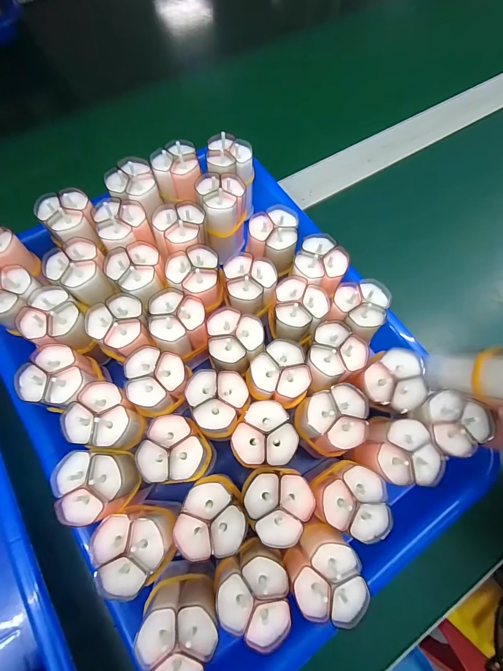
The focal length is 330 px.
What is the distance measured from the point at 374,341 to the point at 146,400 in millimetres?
162

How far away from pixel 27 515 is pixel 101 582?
0.075 metres

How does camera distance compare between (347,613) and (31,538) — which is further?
(31,538)

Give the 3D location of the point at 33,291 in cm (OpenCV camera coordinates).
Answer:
(-13.0, -2.6, 19.8)

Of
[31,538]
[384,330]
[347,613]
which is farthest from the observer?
[384,330]

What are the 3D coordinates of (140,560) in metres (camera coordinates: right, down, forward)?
(-0.052, 0.105, 0.155)

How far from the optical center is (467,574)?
220 mm

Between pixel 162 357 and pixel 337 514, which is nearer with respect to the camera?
pixel 337 514

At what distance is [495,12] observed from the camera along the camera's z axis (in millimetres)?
846

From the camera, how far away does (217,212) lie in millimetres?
229

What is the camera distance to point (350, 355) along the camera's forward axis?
0.640 feet

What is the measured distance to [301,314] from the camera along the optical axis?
0.205 m

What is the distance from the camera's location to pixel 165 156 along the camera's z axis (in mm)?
234

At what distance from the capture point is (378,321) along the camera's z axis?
20.1cm

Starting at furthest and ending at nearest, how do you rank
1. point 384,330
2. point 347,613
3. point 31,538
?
point 384,330
point 31,538
point 347,613

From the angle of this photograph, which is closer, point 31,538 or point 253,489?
point 253,489

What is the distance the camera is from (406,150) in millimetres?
346

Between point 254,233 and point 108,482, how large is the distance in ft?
0.555

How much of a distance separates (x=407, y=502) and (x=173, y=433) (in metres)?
0.159

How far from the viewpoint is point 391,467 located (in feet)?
0.573

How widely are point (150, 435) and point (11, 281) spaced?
0.416 feet

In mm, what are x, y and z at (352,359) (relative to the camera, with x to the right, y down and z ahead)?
(59, 14, 193)

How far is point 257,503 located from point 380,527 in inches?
2.45
